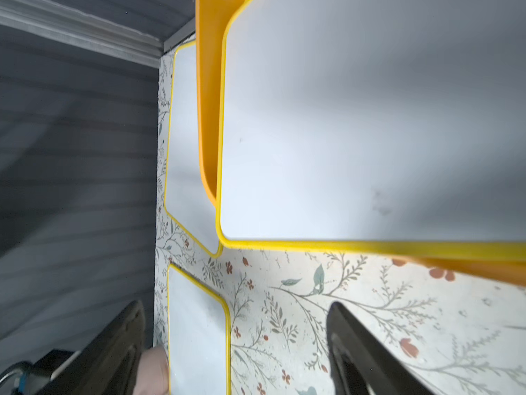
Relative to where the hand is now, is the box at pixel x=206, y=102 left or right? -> left
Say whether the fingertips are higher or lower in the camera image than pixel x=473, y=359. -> higher
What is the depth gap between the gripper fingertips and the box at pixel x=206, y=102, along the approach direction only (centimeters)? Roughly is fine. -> about 18 centimeters
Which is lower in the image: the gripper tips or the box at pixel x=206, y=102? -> the gripper tips
